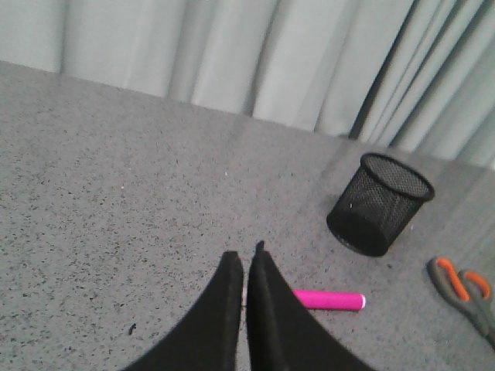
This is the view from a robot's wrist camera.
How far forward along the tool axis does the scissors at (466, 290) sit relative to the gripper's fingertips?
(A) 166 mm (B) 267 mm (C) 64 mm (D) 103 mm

(B) 267 mm

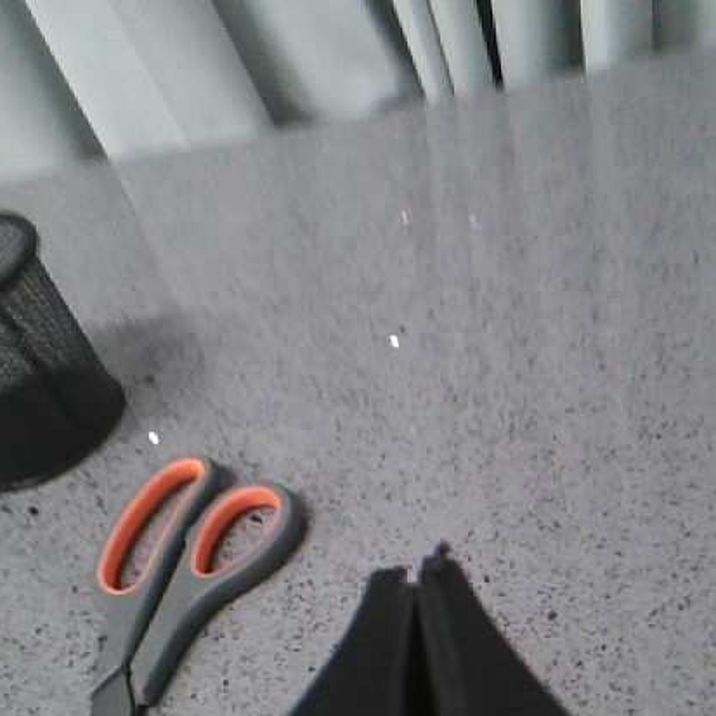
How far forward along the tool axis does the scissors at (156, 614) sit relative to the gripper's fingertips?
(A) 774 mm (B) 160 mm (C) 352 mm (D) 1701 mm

(B) 160 mm

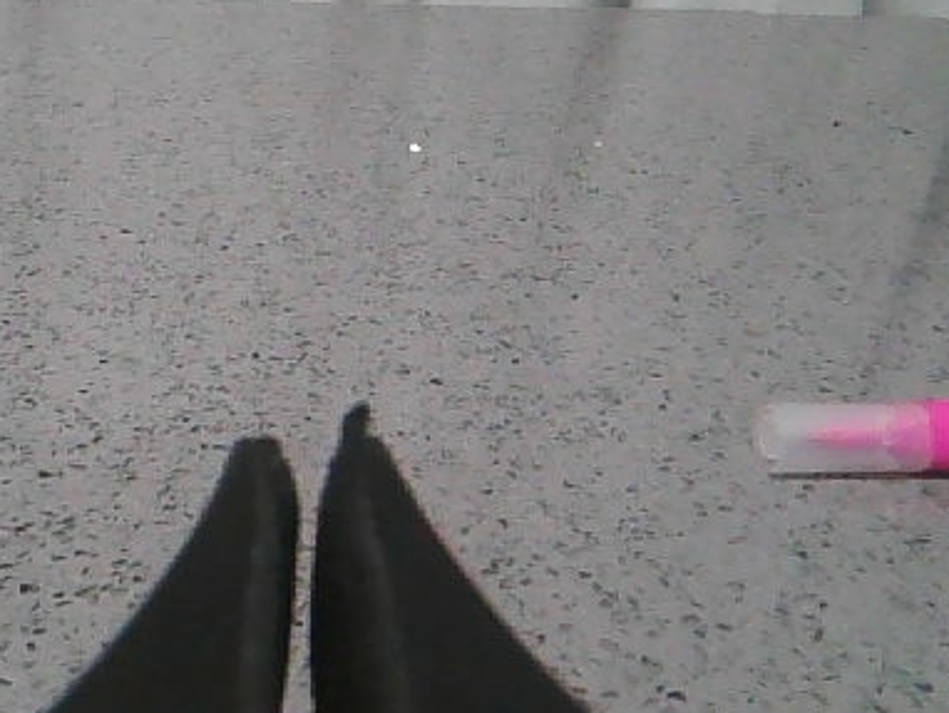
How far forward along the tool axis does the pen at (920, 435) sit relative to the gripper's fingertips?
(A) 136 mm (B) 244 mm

(A) 136 mm

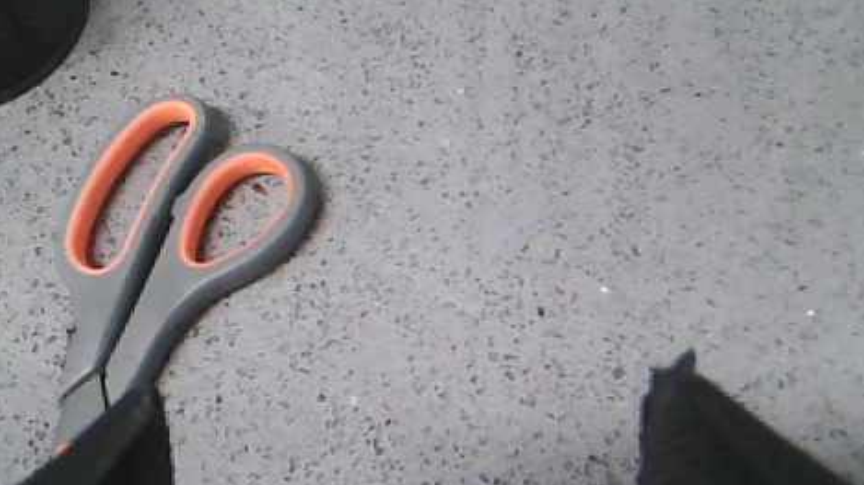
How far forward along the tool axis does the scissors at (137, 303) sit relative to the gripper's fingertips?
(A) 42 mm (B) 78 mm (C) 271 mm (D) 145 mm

(D) 145 mm

